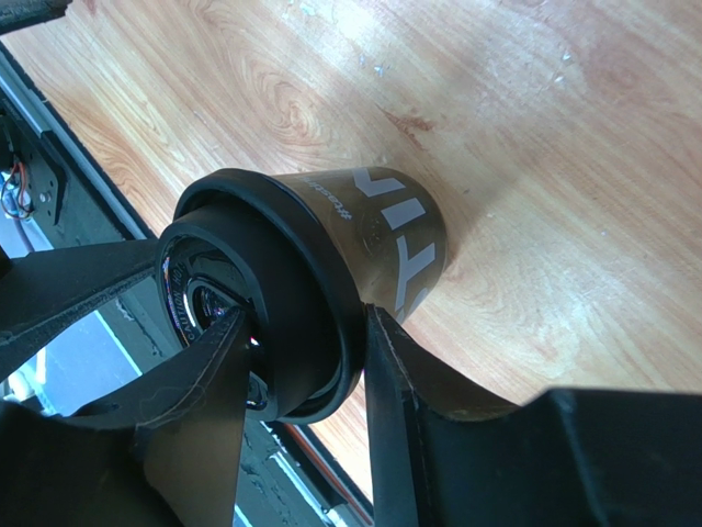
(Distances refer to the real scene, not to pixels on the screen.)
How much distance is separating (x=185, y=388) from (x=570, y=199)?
0.510 ft

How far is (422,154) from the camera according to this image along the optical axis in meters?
0.209

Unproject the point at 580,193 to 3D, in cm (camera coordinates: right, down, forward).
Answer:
(8.3, -2.5, 17.9)

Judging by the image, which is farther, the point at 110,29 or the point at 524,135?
the point at 110,29

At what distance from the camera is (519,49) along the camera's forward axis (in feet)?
0.571

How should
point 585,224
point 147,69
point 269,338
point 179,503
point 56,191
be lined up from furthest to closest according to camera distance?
point 56,191
point 147,69
point 585,224
point 269,338
point 179,503

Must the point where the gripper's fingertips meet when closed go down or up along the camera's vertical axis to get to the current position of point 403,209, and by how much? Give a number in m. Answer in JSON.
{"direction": "up", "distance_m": 0.038}

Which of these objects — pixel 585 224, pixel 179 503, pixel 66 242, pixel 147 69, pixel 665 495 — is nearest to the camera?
pixel 665 495

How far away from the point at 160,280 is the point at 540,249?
144mm

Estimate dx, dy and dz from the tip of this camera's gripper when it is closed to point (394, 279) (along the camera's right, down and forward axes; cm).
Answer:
(3.0, -1.1, 1.9)

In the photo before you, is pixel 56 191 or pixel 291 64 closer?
pixel 291 64

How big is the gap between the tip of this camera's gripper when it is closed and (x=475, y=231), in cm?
9.4

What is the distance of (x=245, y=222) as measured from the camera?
0.433 ft

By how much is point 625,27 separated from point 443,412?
0.148m

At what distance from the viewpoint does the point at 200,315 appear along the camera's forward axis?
0.152 meters

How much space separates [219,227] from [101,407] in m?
0.068

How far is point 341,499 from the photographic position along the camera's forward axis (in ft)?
1.108

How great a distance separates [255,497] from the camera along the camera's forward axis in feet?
1.278

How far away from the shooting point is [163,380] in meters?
0.085

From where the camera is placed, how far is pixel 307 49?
0.224 m

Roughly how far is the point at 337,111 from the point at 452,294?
0.102 m

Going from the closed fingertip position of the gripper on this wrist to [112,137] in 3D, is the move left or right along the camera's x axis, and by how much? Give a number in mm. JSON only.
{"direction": "left", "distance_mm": 170}

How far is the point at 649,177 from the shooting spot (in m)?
0.165

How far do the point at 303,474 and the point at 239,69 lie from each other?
27.6 centimetres

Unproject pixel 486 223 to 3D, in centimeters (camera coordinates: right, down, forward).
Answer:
(5.6, -1.7, 20.3)

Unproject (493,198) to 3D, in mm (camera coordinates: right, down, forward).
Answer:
(57, -26, 197)
